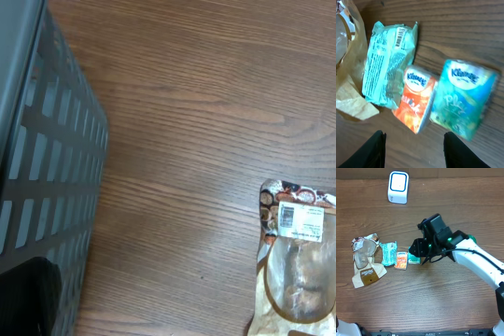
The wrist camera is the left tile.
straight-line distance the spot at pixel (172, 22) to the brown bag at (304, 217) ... 296 mm.
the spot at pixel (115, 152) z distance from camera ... 389 mm.
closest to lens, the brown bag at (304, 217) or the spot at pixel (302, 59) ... The brown bag at (304, 217).
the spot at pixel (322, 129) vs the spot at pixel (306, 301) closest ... The spot at pixel (306, 301).
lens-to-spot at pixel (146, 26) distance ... 401 mm.
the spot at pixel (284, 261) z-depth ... 338 mm.
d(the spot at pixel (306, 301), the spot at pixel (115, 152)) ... 284 mm.
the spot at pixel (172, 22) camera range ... 398 mm.
